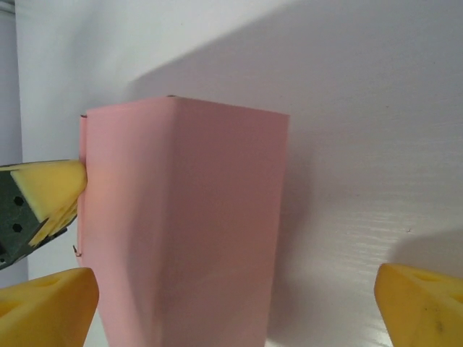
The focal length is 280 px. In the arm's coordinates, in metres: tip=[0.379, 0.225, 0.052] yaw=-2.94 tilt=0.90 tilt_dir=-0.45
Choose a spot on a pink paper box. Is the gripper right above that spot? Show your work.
Pink paper box: at (168, 292)
Going straight down, the gripper lands at: (235, 280)
Offset right in the picture ≈ -0.005 m
Offset up in the picture ≈ 0.000 m
Picture right, in the arm's axes = (cos(yaw), sin(yaw)) = (cos(-2.94), sin(-2.94)) = (-0.980, -0.200)
Picture up, in the arm's axes = (-sin(yaw), cos(yaw)) = (0.200, -0.980)
Move = offset right · picture right + offset up · picture up = -0.005 · (-0.980, -0.200) + 0.000 · (0.200, -0.980) = (0.005, 0.001) m
Target = tip + move = (0.379, 0.225) + (0.005, 0.001) = (0.384, 0.226) m
Length of the move = √(0.005² + 0.001²) = 0.005 m
Lined up (within 0.02 m)? 0.005 < 0.02, so yes
